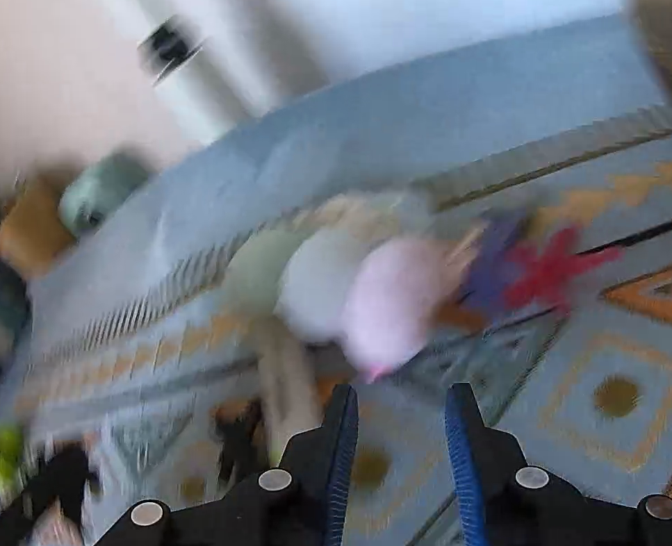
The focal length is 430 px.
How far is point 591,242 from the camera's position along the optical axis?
166mm

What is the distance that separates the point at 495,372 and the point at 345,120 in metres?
0.200

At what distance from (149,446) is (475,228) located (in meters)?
0.222

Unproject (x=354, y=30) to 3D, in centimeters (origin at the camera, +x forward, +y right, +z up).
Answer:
(31.5, 0.9, 20.1)

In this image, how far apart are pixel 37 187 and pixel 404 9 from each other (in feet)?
1.325

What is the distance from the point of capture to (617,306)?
14.4cm

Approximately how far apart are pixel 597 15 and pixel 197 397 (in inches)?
15.00

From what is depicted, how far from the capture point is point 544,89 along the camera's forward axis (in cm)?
23.7

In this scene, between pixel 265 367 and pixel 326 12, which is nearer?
pixel 265 367

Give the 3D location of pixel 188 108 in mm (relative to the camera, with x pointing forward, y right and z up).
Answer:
(284, -110, 119)

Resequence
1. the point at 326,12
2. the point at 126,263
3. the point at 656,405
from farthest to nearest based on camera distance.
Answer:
1. the point at 126,263
2. the point at 326,12
3. the point at 656,405

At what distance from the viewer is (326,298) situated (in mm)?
178

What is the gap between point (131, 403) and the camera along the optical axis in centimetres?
25.7

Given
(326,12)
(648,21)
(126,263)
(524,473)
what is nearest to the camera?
(524,473)

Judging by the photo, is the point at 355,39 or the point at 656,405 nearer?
the point at 656,405

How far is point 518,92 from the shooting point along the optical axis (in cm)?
24.6

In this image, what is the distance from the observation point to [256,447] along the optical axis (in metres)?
0.187

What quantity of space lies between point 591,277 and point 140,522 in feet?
0.583

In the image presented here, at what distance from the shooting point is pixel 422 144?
25.7 centimetres

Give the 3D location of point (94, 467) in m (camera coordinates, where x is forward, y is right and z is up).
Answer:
(0.243, -0.174, -0.131)

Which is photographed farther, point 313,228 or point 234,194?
point 234,194

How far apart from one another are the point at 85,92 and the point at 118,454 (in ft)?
1.074

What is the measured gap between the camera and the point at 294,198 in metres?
0.269
